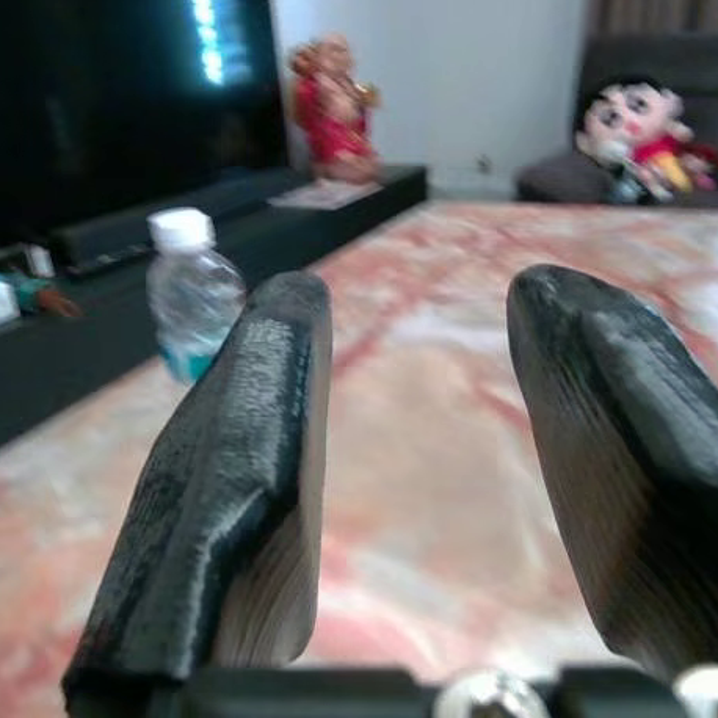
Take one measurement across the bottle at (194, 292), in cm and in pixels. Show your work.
Physical size ≈ 5.6 cm
Edge pixels: (150, 304), (243, 281)
Size in pixels = √((243 − 150)² + (304 − 281)²) = 96 px
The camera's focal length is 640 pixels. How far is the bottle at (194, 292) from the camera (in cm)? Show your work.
Depth = focal length × physical size / size in pixels = 640 × 5.6 / 96 = 37.3 cm
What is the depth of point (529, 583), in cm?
27.4
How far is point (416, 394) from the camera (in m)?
0.429
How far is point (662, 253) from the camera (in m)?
0.648
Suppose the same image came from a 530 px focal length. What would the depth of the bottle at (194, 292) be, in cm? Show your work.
Depth = focal length × physical size / size in pixels = 530 × 5.6 / 96 = 30.9 cm
